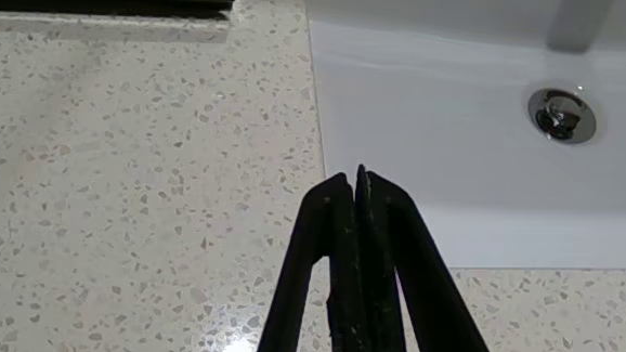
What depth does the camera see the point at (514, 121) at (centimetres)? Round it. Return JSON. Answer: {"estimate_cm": 58}
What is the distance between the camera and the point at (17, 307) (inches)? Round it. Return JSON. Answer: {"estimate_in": 10}
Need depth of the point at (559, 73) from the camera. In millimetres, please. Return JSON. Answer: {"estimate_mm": 619}
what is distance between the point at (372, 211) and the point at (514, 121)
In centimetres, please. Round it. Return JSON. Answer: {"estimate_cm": 49}
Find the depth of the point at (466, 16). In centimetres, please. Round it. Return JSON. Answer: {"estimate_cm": 59}
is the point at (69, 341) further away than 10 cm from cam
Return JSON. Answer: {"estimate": true}
